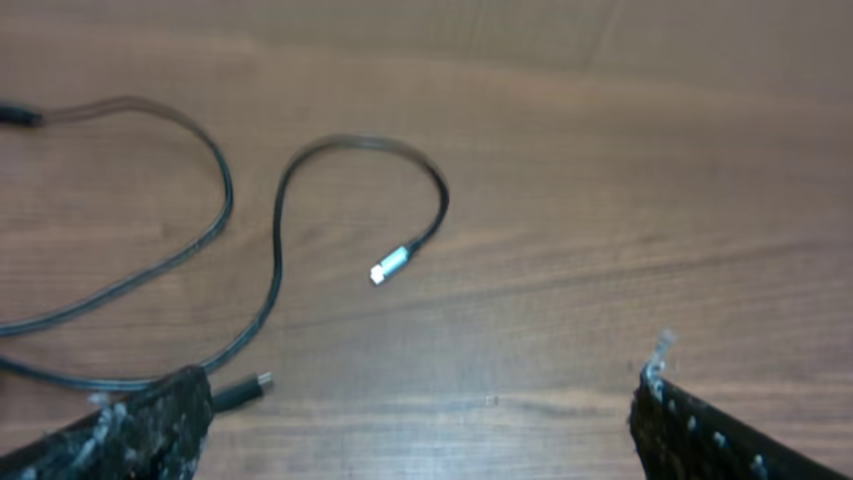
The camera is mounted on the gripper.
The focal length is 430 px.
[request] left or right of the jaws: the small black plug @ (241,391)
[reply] Left.
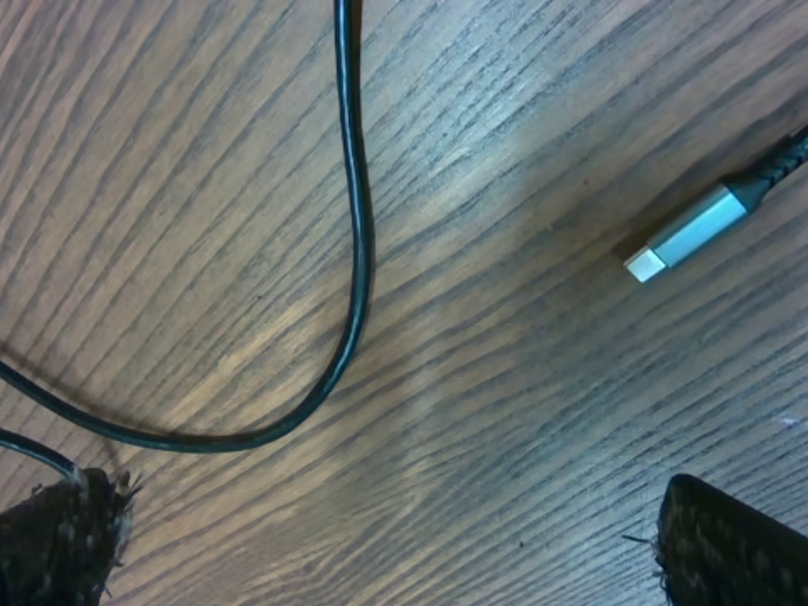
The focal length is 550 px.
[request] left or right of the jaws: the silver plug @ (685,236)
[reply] Right.
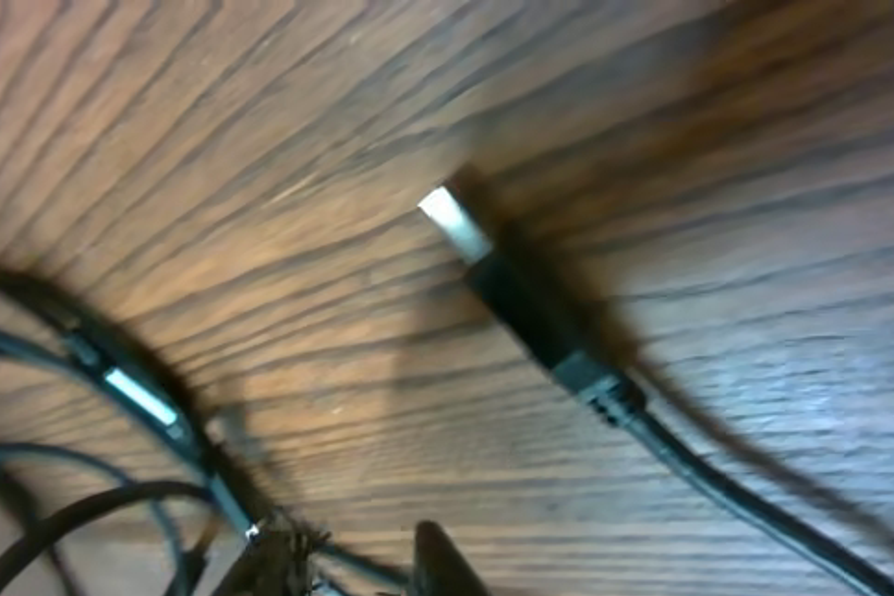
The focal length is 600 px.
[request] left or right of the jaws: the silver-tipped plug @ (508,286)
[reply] Right.
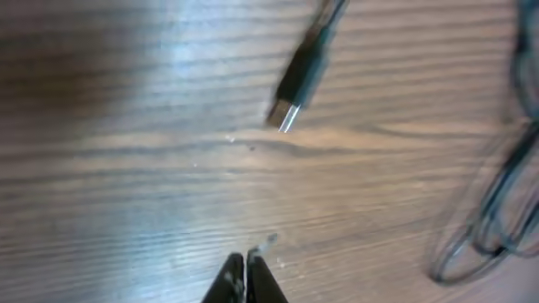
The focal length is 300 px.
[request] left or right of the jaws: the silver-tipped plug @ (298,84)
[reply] Right.
